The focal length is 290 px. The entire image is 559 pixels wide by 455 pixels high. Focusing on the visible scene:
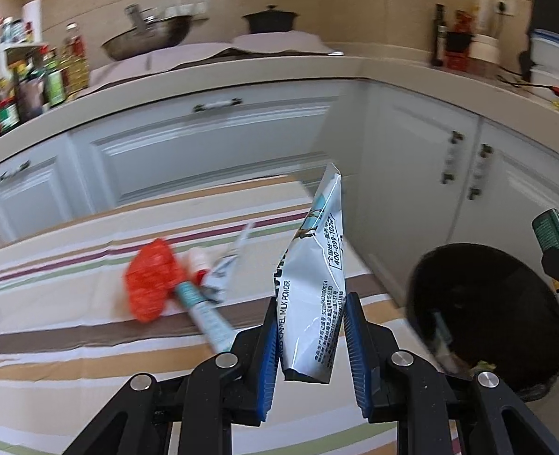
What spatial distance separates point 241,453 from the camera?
5.70 inches

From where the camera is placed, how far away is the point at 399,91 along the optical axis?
0.60 metres

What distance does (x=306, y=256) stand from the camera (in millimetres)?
116

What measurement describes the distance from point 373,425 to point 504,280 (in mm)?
382

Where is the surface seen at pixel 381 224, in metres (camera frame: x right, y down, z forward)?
(0.312, -0.009, 0.839)

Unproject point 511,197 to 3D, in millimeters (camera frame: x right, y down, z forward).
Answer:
(411, -57, 387)

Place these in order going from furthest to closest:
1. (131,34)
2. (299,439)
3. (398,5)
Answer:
(398,5)
(131,34)
(299,439)

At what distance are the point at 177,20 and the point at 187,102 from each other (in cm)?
33.1

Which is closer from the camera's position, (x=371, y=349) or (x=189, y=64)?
(x=371, y=349)

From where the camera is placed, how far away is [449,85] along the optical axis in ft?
1.40

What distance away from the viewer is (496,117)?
0.35m

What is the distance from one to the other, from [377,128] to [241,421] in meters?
0.80

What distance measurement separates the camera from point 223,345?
8.37 inches

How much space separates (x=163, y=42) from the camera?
0.67 m

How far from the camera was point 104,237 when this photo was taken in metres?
0.36

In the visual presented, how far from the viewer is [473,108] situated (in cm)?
39.5

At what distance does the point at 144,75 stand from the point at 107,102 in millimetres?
109

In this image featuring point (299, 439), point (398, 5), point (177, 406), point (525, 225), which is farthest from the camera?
point (398, 5)

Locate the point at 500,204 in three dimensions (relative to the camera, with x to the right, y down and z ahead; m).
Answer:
(0.406, -0.047, 0.415)

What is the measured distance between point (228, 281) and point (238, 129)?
1.715ft

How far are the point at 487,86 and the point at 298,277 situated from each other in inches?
19.05

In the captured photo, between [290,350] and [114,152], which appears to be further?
[114,152]

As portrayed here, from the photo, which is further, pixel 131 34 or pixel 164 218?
pixel 131 34
